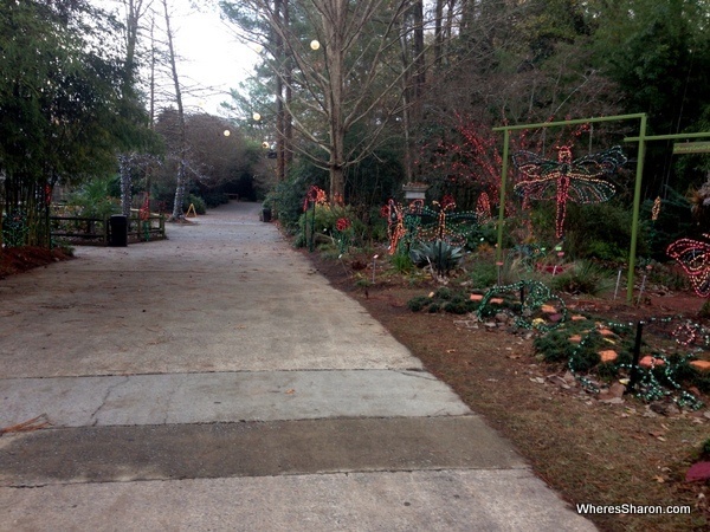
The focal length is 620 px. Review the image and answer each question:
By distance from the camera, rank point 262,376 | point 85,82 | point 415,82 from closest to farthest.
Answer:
point 262,376, point 85,82, point 415,82

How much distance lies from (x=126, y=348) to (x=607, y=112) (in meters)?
15.1

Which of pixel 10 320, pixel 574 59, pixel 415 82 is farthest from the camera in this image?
pixel 415 82

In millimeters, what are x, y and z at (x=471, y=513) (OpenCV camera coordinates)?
(639, 1360, 3418)

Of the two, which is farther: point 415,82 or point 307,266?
point 415,82

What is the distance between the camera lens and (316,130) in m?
28.3

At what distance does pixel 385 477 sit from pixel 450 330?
4.24 meters

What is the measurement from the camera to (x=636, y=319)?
8.24m

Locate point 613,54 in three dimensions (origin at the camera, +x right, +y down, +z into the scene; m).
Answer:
(7.89, -6.45, 19.02)

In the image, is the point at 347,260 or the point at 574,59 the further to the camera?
the point at 574,59

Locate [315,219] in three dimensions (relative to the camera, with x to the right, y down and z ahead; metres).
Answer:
(-1.20, -1.42, 18.94)

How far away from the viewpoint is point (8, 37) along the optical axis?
10203 millimetres

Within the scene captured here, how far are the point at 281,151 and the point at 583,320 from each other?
28.0m

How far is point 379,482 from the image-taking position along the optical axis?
3.74 m

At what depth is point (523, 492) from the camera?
3.68 meters

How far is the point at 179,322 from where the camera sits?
808 centimetres

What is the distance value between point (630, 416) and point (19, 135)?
452 inches

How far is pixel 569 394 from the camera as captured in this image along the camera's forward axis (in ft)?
18.0

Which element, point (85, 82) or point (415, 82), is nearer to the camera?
point (85, 82)

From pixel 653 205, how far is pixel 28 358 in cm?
1458

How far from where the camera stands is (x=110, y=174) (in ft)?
53.3

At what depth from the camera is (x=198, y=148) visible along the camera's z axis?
42406 millimetres

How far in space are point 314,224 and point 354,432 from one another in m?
14.4
